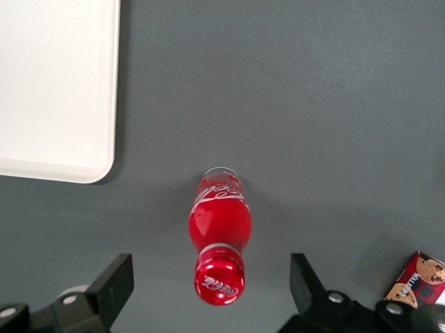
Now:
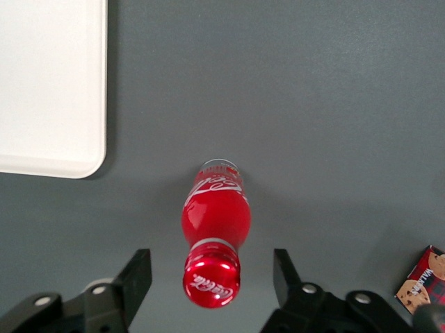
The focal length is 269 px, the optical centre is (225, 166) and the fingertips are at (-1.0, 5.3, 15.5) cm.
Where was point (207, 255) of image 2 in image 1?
[216, 258]
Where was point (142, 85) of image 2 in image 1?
[149, 96]
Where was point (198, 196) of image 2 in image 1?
[204, 204]
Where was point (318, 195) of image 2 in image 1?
[314, 201]
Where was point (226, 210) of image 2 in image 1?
[231, 217]
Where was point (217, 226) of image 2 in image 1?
[224, 232]
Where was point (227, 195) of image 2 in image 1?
[231, 203]
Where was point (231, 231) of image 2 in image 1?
[235, 237]
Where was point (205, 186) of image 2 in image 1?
[210, 195]
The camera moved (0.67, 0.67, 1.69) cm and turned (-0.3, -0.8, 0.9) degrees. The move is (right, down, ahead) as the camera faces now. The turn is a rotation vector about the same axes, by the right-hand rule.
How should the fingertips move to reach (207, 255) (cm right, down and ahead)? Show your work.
Match in image 1: (216, 258)
Lens distortion: small
With the camera's turn undone = (216, 258) rotated by (0.3, 0.8, -0.9) degrees = (221, 256)
Disparity in x = 221 − 207 = 14 px
Pixels from centre = 221 − 225 = -4 px
Depth = (focal length × move right − pixels from centre × move ahead) / disparity = (269 × 0.67 − (-4) × 1.69) / 14 = (180.23 − (-6.76)) / 14 = 186.99 / 14 = 13.4 cm
Right of the camera = (x − centre x) × depth / focal length = (207 − 225) × 13.4 / 269 = -0.9 cm
Down from the camera = (y − centre y) × depth / focal length = (255 − 166) × 13.4 / 269 = 4.4 cm
Offset = (right, down, depth) − fingertips = (-0.9, 4.4, 13.4) − (-1.0, 5.3, 15.5) = (0.1, -0.9, -2.1) cm
Between the fingers? maybe
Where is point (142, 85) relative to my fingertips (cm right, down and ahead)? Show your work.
Match in image 1: (149, 96)
Lens distortion: small
With the camera's turn undone = (149, 96) rotated by (0.3, 0.8, -0.9) degrees = (152, 96)
Disparity in y = 96 − 85 = 11 px
Pixels from centre = 96 − 166 = -70 px
Depth = (focal length × move down − pixels from centre × move ahead) / disparity = (269 × 0.67 − (-70) × 1.69) / 11 = (180.23 − (-118.3)) / 11 = 298.53 / 11 = 27.1 cm
Right of the camera ≈ -8.5 cm
Down from the camera ≈ -8.3 cm
Offset = (right, down, depth) − fingertips = (-8.5, -8.3, 27.1) − (-1.0, 5.3, 15.5) = (-7.5, -13.6, 11.6) cm
Between the fingers? no
